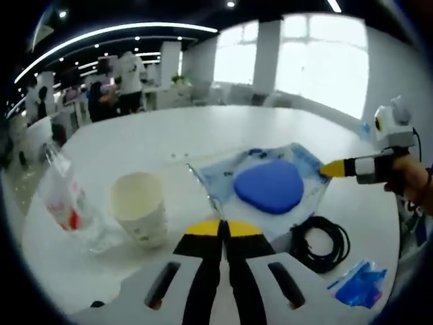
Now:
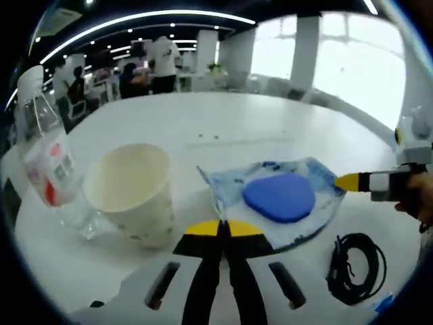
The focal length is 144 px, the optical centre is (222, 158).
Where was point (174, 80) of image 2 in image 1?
[140, 96]
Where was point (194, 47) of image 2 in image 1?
[158, 59]
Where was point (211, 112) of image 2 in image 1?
[179, 130]
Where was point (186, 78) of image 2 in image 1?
[151, 93]
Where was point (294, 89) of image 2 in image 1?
[257, 93]
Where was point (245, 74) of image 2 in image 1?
[208, 84]
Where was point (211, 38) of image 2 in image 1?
[174, 49]
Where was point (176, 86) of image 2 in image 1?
[142, 102]
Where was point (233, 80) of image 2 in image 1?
[196, 90]
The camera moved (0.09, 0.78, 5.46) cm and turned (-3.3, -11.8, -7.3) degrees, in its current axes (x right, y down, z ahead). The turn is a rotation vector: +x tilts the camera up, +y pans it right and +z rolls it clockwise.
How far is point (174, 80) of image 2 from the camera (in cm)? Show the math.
Match in image 1: (140, 96)
Lens distortion: too large to triangulate
Depth by eye ≈ 201.5 cm
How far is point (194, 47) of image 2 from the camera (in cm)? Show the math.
Match in image 1: (158, 59)
Lens distortion: too large to triangulate
Depth by eye ≈ 405.4 cm
